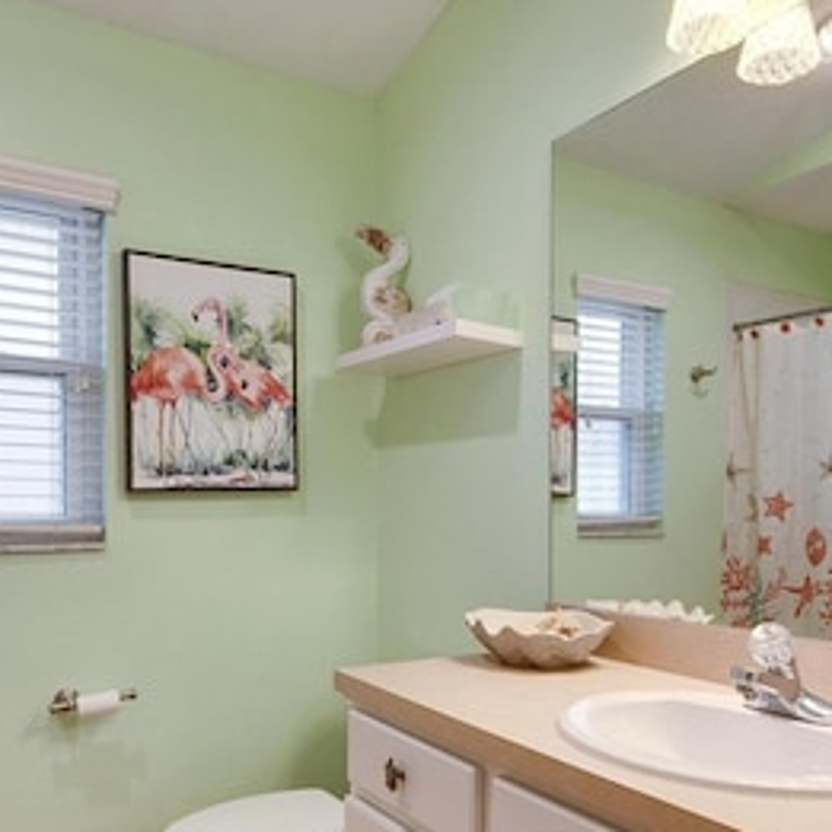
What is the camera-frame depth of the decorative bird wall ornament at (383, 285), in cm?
240.8
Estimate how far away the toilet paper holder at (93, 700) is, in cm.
212.7
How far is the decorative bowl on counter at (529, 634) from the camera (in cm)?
169.9
